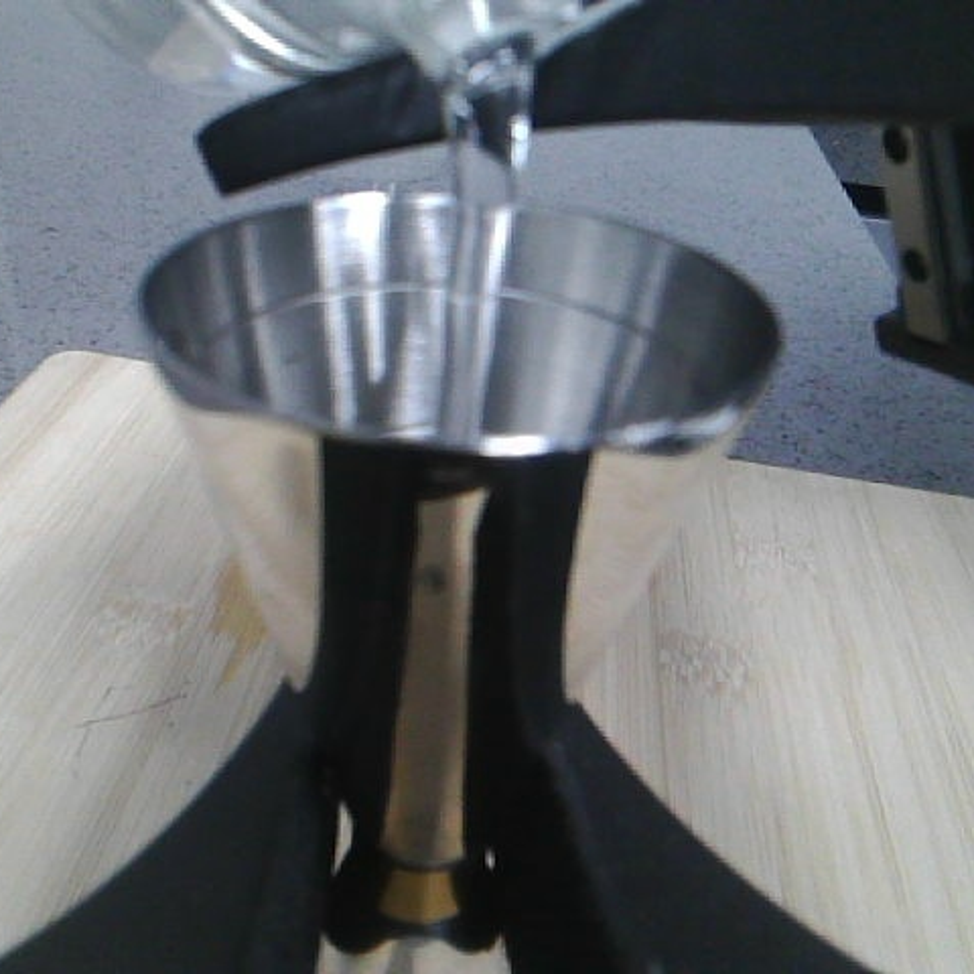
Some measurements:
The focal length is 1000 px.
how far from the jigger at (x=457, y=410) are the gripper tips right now 4.6 centimeters
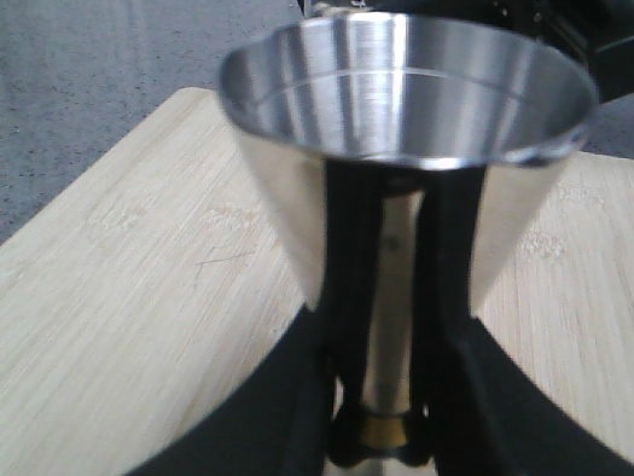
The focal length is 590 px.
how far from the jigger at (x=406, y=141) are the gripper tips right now 4.3 centimeters
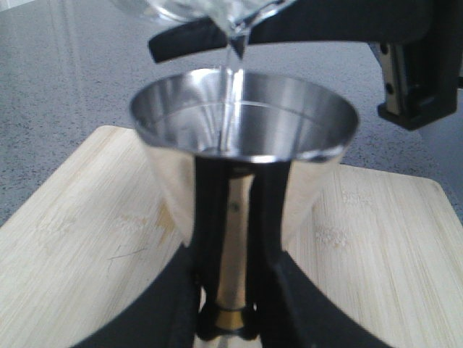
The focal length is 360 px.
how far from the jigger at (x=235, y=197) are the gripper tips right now 6.4 centimeters
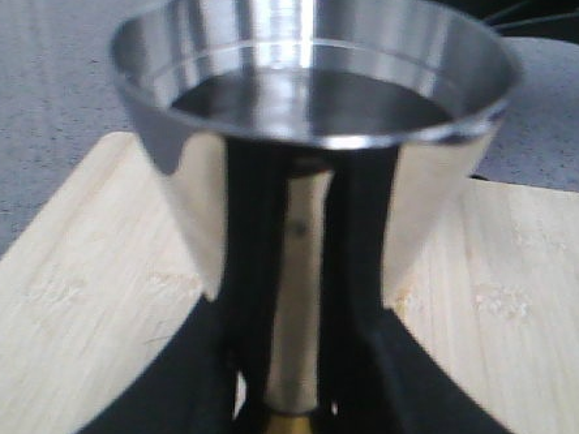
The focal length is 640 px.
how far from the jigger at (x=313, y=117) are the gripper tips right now 4.4 centimeters
